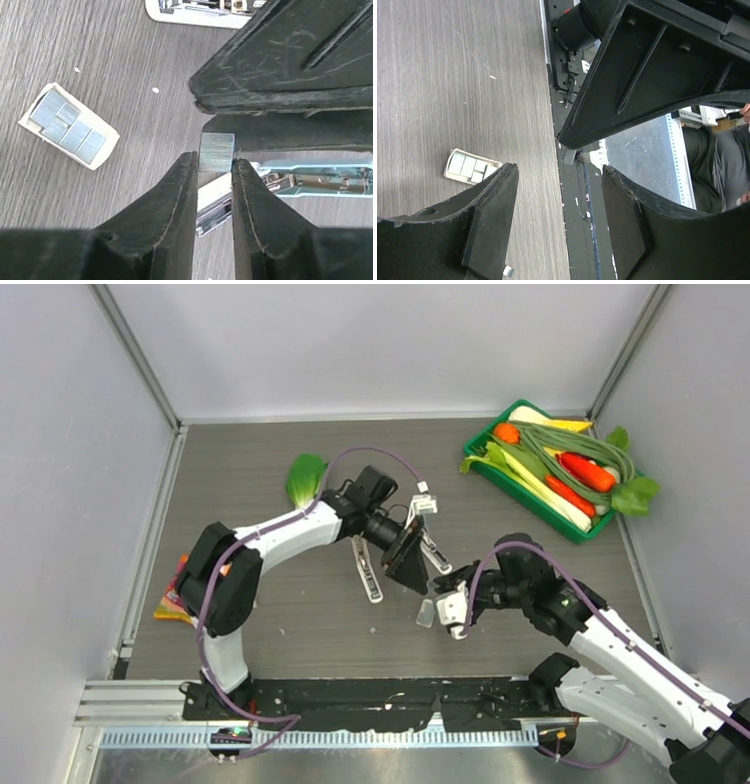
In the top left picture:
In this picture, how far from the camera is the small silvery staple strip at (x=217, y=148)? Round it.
In camera coordinates, the small silvery staple strip at (x=217, y=148) has a depth of 6 inches.
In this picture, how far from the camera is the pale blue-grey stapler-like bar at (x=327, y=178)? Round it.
In camera coordinates, the pale blue-grey stapler-like bar at (x=327, y=178) has a depth of 13 inches.
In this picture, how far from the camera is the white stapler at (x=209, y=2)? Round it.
In camera coordinates, the white stapler at (x=209, y=2) has a depth of 12 inches.
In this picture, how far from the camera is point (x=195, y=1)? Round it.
In camera coordinates, point (x=195, y=1) has a depth of 12 inches.
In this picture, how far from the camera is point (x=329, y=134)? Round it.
In camera coordinates, point (x=329, y=134) has a depth of 7 inches.
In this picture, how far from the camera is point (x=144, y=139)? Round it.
In camera coordinates, point (x=144, y=139) has a depth of 12 inches.
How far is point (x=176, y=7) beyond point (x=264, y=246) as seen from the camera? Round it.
The depth of point (x=176, y=7) exceeds that of point (x=264, y=246) by 9 inches.
